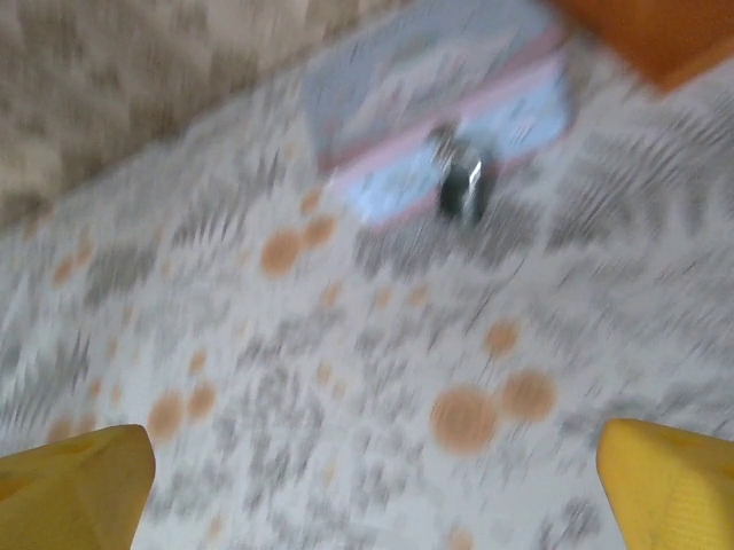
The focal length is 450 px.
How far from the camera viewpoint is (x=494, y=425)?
0.847ft

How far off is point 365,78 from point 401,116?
59mm

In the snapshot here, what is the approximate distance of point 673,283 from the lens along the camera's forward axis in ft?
0.810

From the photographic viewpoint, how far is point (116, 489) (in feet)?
0.268

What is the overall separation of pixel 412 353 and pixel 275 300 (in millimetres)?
138

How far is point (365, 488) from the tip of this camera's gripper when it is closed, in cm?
20.8

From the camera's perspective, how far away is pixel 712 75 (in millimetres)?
289

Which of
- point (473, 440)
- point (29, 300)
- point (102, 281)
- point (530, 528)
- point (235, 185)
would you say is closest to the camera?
point (530, 528)

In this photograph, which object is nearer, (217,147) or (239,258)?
(239,258)

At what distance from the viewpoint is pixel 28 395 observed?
19.46 inches

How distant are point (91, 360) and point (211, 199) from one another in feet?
0.694

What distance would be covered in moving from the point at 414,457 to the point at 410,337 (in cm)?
7.8

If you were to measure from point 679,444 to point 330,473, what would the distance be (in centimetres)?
25.0

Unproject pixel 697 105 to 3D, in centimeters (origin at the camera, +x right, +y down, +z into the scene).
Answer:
(21.0, -10.8, 28.4)

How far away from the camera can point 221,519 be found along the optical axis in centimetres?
31.4

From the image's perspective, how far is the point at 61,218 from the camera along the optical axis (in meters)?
0.654

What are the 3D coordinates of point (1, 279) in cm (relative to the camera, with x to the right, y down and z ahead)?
(-54.8, 0.6, 65.8)

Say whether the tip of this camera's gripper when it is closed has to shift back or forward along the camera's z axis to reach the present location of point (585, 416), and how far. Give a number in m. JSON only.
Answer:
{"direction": "forward", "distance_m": 0.146}

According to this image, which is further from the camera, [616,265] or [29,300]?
[29,300]

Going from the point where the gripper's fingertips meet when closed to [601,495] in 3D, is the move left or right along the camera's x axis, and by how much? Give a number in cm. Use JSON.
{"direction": "right", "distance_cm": 11.4}

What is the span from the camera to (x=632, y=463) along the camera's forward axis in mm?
83

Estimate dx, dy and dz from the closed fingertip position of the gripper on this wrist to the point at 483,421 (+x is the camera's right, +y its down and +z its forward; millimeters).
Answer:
(65, 51, 169)

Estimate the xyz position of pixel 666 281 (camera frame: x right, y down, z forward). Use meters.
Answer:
(0.167, 0.004, 0.249)

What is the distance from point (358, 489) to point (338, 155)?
0.220 metres

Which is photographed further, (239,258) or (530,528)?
(239,258)

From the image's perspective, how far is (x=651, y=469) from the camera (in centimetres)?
7.7

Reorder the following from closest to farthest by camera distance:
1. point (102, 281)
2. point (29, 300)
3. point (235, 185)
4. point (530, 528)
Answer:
point (530, 528), point (235, 185), point (102, 281), point (29, 300)
